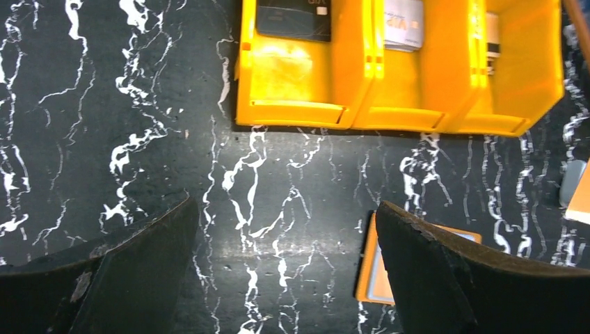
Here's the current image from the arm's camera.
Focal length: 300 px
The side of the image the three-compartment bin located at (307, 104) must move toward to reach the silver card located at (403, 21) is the right.
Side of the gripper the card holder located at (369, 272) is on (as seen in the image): right
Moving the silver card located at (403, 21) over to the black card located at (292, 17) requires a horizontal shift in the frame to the left.
